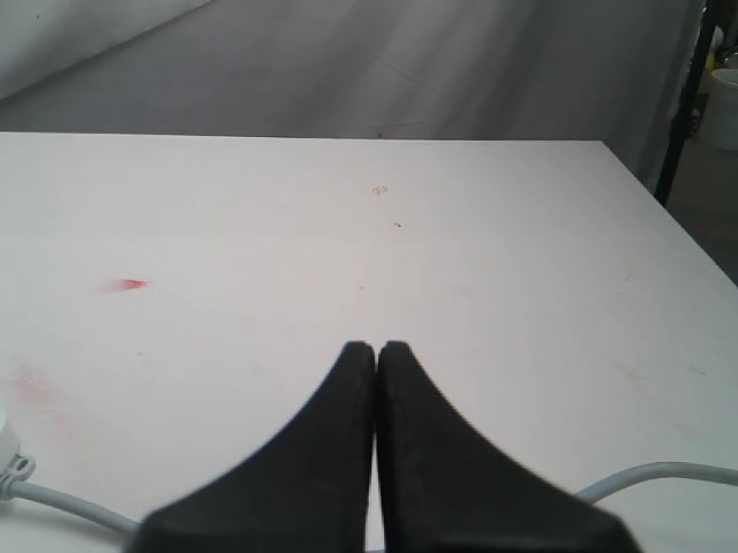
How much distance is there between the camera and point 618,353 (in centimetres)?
38.4

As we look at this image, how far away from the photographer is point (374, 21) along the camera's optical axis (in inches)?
34.80

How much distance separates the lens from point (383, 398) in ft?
0.316

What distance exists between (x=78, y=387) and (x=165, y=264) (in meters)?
0.132

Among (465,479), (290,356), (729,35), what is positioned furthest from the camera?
(729,35)

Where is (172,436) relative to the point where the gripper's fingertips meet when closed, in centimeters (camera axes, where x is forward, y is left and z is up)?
(19.3, 10.9, -6.7)

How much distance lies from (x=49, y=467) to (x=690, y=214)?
7.367 ft

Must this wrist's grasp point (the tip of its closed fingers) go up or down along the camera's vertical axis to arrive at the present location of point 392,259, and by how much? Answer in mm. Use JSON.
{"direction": "up", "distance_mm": 28}

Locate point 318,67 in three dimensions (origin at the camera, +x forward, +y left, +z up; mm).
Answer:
(917, 79, 298)

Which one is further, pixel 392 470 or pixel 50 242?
pixel 50 242

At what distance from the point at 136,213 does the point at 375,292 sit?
0.237 m

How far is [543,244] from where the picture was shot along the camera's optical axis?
495 millimetres

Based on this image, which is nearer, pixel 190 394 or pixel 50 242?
pixel 190 394

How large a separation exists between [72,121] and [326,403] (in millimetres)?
988

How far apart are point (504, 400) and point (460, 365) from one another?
3.6 centimetres

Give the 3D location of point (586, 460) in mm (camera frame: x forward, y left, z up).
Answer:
(313, -119, -113)

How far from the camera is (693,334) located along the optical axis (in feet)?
1.318

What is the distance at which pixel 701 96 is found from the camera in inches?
102.46

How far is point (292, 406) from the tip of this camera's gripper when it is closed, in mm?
226

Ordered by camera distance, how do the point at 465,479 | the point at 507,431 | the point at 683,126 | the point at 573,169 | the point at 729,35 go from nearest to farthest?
the point at 465,479, the point at 507,431, the point at 573,169, the point at 683,126, the point at 729,35

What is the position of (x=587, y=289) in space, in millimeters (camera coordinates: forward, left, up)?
(442, -170, -29)

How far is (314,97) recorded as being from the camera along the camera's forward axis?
0.943 m

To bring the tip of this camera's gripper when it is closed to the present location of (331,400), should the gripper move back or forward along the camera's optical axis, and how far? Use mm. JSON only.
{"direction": "back", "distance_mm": 30}

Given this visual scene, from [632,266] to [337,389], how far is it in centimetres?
43.9

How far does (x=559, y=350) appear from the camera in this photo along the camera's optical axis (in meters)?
0.385

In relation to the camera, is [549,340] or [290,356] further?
[549,340]

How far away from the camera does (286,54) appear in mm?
902
